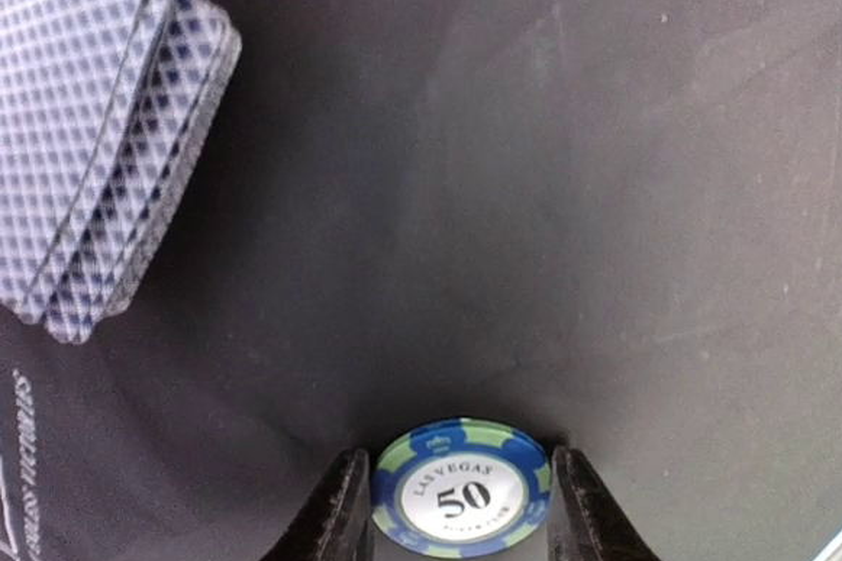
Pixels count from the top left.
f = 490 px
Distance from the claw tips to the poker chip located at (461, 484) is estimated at 0.6 centimeters.
